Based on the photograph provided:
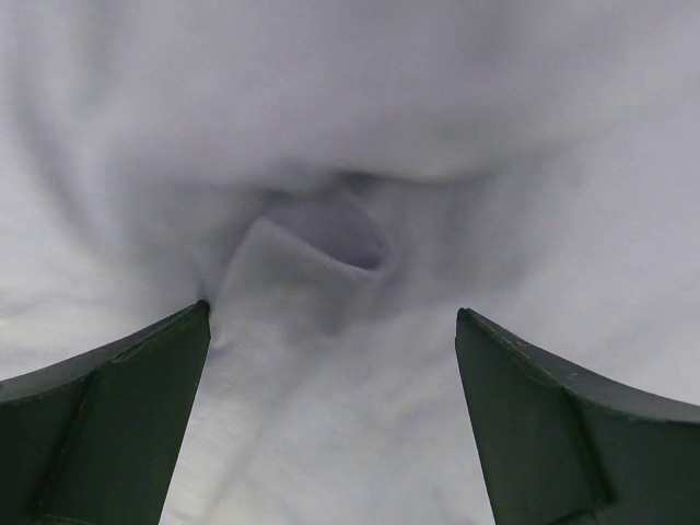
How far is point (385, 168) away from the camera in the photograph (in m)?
0.139

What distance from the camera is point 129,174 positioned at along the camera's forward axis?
127mm

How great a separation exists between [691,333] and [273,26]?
222 millimetres

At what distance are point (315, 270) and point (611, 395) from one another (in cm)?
9.9

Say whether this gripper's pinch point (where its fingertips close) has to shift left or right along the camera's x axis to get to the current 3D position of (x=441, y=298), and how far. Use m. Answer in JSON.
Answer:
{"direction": "right", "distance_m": 0.042}

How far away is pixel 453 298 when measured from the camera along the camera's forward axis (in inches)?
6.60

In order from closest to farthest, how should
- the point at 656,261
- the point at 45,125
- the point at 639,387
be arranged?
the point at 45,125, the point at 656,261, the point at 639,387

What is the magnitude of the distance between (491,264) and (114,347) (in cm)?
12.9

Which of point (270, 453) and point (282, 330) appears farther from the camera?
point (270, 453)

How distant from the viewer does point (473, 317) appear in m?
0.132

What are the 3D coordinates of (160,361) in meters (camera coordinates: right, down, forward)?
(-0.049, 0.025, 0.110)

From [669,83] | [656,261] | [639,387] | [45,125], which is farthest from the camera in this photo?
[639,387]

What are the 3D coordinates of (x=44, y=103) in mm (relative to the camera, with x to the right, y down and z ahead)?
(-84, -45, 117)

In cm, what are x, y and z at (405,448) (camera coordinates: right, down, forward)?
(2.7, 8.8, 20.3)

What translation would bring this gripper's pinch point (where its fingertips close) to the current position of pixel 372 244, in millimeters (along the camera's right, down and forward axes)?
(14, -25, 2)

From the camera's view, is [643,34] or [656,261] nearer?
[643,34]

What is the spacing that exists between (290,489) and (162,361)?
4.92 inches

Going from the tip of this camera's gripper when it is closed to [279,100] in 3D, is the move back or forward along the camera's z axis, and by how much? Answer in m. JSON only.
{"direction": "back", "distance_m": 0.025}

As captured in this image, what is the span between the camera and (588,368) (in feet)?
0.649

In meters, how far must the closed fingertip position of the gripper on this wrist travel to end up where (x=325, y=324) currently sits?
0.015

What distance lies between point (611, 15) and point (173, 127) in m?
0.136

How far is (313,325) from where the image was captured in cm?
16.3

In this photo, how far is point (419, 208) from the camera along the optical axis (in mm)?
148

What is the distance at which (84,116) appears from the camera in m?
0.119

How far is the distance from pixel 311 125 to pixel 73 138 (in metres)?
0.068

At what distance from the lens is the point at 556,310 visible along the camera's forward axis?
0.587 feet

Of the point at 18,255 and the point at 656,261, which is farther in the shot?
the point at 656,261
